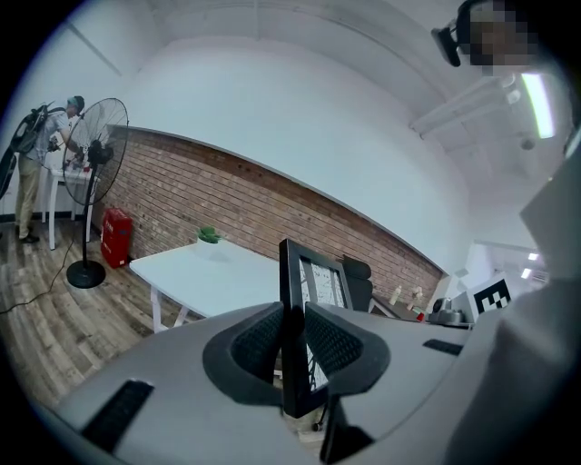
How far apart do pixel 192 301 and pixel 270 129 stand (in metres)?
1.213

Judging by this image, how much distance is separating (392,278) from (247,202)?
5.826 feet

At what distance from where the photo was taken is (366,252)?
1287 millimetres

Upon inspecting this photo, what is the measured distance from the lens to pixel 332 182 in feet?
3.421

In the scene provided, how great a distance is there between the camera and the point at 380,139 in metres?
1.052

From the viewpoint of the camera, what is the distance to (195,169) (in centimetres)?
101.4

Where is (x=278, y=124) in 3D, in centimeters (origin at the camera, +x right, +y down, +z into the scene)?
(-11.3, -89.0, 93.9)

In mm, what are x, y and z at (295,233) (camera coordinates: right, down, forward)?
(29, -5, 1178)

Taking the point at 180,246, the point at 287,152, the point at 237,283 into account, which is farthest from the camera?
the point at 180,246

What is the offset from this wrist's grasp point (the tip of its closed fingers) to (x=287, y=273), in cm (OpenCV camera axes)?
(-1.2, -1.8, 1.0)

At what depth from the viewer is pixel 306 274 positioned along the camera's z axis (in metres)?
0.129

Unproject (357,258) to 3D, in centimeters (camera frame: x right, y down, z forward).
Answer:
(64.5, 23.8, 128.0)

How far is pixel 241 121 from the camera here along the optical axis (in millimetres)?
900

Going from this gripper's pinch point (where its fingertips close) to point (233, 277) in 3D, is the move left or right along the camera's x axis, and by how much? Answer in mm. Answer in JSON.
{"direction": "left", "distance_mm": 287}

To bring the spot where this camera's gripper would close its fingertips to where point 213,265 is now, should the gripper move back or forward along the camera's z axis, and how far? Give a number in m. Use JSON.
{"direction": "forward", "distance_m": 0.511}

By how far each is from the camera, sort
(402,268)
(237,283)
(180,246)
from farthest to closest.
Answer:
(402,268), (180,246), (237,283)

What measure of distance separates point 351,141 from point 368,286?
1312 mm

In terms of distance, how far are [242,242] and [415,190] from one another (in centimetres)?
183.1

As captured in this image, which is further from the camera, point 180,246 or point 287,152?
point 180,246

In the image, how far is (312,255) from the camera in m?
0.144

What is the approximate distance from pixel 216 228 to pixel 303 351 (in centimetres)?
120.0

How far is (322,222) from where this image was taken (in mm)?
1199

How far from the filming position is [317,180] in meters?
1.027

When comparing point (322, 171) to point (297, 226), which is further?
point (297, 226)

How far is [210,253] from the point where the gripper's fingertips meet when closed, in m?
0.681

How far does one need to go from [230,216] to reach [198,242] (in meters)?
0.528
